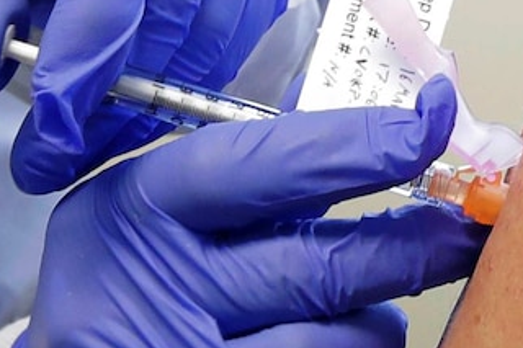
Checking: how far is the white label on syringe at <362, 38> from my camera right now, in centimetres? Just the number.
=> 32.4
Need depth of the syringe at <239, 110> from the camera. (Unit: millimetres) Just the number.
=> 355
